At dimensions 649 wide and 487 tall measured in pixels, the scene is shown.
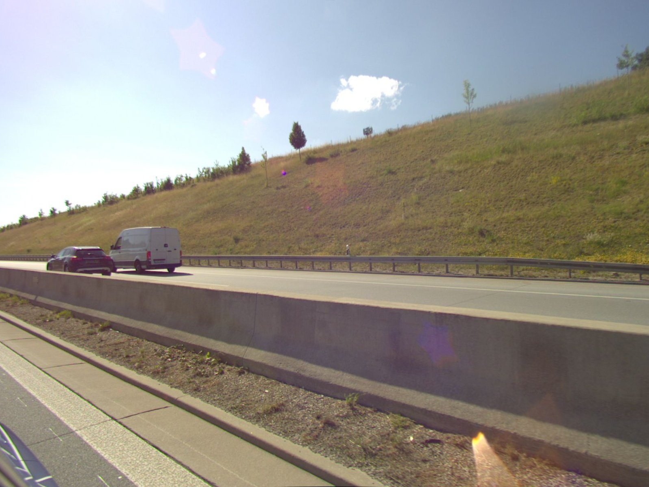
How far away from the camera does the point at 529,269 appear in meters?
16.1

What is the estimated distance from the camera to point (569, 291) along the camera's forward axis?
35.0ft

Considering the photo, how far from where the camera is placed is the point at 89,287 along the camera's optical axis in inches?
339

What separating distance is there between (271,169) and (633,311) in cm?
6200

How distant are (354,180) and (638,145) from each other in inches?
874

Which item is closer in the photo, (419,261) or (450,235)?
(419,261)

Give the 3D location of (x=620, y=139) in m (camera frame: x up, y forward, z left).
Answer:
(6.38, 25.28, -18.78)

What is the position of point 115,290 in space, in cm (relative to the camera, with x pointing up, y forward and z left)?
(-85, 765, 390)

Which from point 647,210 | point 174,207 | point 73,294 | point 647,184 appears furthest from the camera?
point 174,207

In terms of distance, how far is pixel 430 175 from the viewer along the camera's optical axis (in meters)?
32.8

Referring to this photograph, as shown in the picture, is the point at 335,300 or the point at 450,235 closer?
the point at 335,300

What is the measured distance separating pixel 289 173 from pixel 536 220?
42.1 m

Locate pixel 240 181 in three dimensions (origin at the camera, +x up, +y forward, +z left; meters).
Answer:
(9.81, 66.14, 13.73)

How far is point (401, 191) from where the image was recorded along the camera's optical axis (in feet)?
104

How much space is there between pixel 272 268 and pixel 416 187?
44.4ft

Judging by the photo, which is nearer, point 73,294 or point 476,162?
point 73,294

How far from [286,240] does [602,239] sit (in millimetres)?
19952

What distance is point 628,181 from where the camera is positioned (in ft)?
64.7

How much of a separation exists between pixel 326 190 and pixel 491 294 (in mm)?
30736

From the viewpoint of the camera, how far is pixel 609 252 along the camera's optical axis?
50.5 ft

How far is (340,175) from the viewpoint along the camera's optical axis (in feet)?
145

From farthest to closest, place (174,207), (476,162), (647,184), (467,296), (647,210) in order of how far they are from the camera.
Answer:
(174,207) > (476,162) > (647,184) > (647,210) > (467,296)

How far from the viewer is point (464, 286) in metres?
12.6
